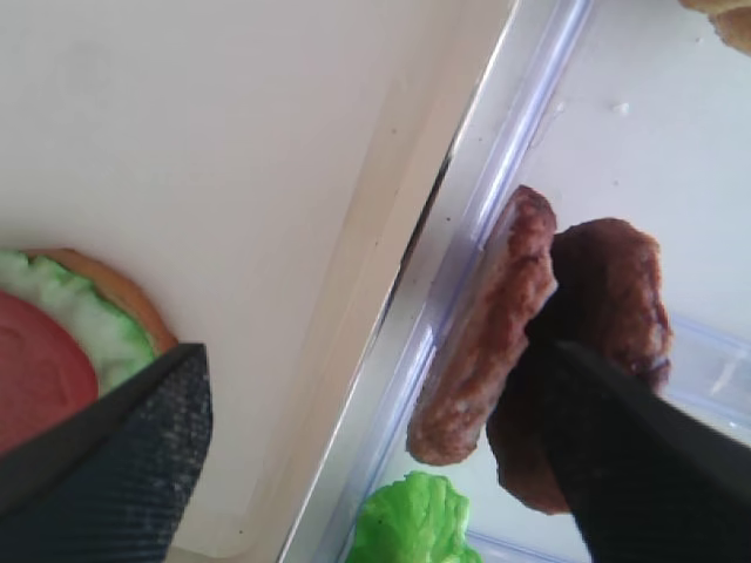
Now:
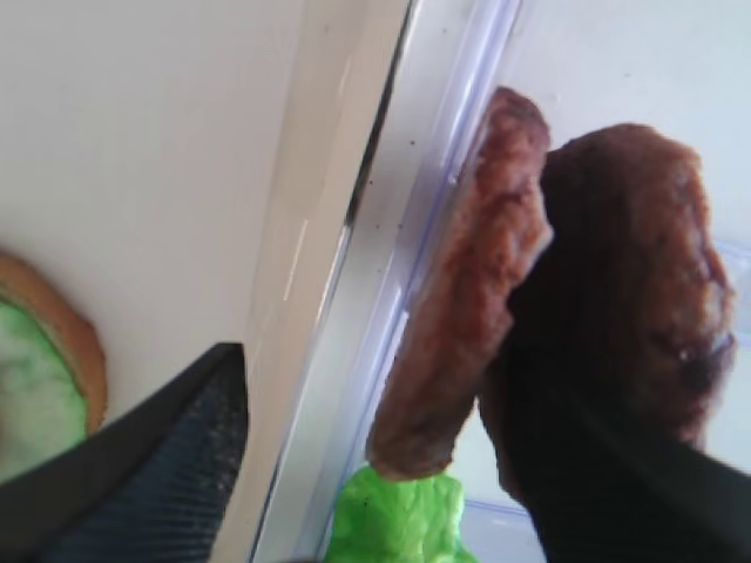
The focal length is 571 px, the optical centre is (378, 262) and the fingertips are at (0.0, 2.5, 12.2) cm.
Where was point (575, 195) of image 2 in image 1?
[572, 262]
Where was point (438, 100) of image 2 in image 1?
[471, 189]
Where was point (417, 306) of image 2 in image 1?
[460, 328]
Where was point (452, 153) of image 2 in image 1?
[481, 228]
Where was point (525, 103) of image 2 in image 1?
[540, 198]
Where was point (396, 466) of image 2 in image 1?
[437, 444]
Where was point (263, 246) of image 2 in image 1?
[325, 288]
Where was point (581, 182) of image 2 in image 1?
[577, 254]
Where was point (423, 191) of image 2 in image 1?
[454, 256]
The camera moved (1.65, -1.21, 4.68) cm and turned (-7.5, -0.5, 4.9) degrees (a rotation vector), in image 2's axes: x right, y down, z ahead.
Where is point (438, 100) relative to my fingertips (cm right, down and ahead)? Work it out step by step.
Match in image 1: (471, 189)
Lens distortion: small
Corrected for the turn = (471, 189) rotated by (7.5, 0.5, -4.9) degrees = (469, 103)
Parallax in x = 469 - 438 = 31 px
Pixels from centre = 469 - 378 = 91 px
Depth = (focal length * move right - pixels from centre * move ahead) / parallax = (571 * 1.65 - 91 * 4.68) / 31 = (942.15 - 425.88) / 31 = 516.27 / 31 = 16.7 cm
Right of the camera = (x - centre x) * depth / focal length = (438 - 378) * 16.7 / 571 = 1.8 cm
Down from the camera = (y - centre y) * depth / focal length = (100 - 262) * 16.7 / 571 = -4.7 cm
Offset = (right, down, depth) - fingertips = (1.8, -4.7, 16.7) - (0.0, 2.5, 12.2) = (1.8, -7.2, 4.5) cm
Would closing now pinch that exact spot? no
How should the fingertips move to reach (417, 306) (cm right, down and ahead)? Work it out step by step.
Match in image 1: (460, 328)
Lens distortion: small
Corrected for the turn = (460, 328) rotated by (7.5, 0.5, -4.9) degrees = (467, 246)
Parallax in y = 246 - 306 = -60 px
Pixels from centre = 246 - 262 = -16 px
Depth = (focal length * move down - pixels from centre * move ahead) / parallax = (571 * (-1.21) - (-16) * 4.68) / (-60) = (-690.91 - (-74.88)) / (-60) = -616.03 / (-60) = 10.3 cm
Right of the camera = (x - centre x) * depth / focal length = (417 - 378) * 10.3 / 571 = 0.7 cm
Down from the camera = (y - centre y) * depth / focal length = (306 - 262) * 10.3 / 571 = 0.8 cm
Offset = (right, down, depth) - fingertips = (0.7, 0.8, 10.3) - (0.0, 2.5, 12.2) = (0.7, -1.7, -1.9) cm
Would closing now pinch that exact spot? no
